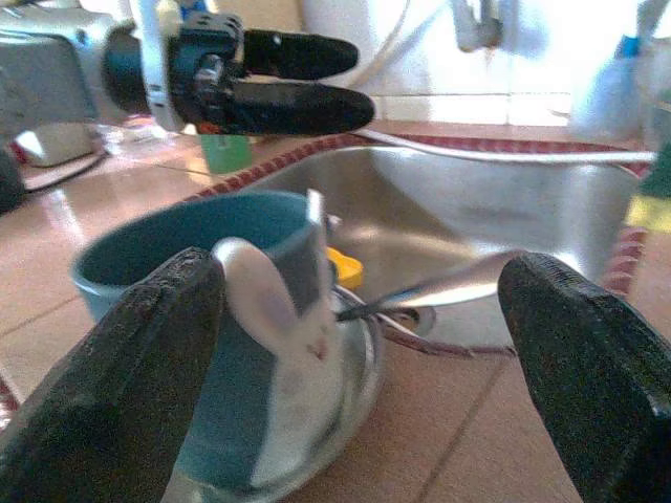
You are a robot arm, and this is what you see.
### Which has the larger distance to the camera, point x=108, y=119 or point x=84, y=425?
point x=108, y=119

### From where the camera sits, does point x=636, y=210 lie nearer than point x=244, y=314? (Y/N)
N

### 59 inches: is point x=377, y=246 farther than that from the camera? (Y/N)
N

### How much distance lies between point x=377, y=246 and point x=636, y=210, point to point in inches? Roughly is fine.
14

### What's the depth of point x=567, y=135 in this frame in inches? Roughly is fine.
18

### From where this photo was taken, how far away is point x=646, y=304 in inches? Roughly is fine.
9

